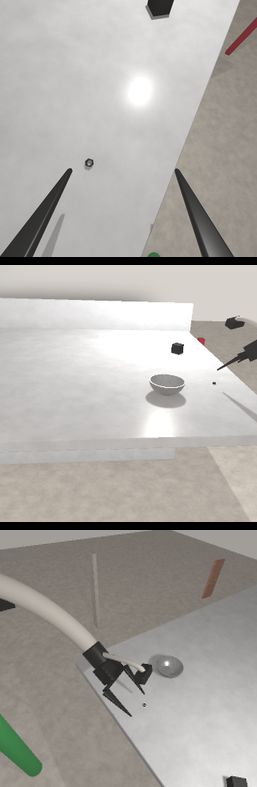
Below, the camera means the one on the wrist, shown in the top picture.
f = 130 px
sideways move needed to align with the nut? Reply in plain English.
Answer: 5.0 cm to the left, more or less.
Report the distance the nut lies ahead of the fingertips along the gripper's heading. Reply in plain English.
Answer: 3.9 cm forward.
